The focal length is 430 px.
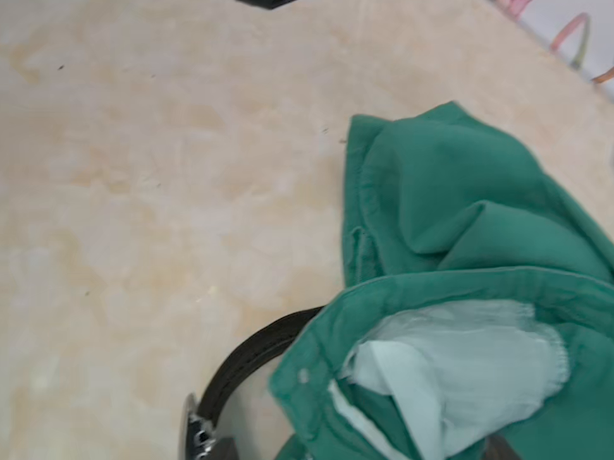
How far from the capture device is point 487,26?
51.9 cm

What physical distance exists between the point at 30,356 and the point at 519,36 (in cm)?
58.2

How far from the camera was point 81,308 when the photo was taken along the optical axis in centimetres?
29.2

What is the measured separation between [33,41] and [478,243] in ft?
1.424

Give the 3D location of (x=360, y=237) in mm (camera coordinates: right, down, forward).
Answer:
(42, 5, 320)

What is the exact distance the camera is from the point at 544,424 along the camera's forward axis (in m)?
0.221

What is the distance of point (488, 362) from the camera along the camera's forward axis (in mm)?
228

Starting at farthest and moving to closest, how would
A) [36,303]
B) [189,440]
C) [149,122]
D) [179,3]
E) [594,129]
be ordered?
[179,3]
[594,129]
[149,122]
[36,303]
[189,440]

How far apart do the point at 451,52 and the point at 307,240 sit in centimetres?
30.5

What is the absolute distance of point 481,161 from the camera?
0.300 metres

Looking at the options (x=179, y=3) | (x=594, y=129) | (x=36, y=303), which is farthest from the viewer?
(x=179, y=3)

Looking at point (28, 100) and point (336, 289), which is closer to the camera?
point (336, 289)

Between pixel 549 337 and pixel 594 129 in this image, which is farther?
pixel 594 129

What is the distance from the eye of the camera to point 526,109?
1.424 feet

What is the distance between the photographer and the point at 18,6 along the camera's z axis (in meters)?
0.456

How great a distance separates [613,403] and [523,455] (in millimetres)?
59

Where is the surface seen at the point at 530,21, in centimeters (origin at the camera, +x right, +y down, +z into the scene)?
(31.4, -27.2, 55.4)

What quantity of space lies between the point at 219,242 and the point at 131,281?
0.062 m

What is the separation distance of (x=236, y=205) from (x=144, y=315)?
0.100 metres

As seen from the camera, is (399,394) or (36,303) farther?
(36,303)

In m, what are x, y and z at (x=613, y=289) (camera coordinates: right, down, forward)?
(0.189, 0.034, 0.239)

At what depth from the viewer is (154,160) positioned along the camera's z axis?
1.188 ft

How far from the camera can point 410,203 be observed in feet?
0.979
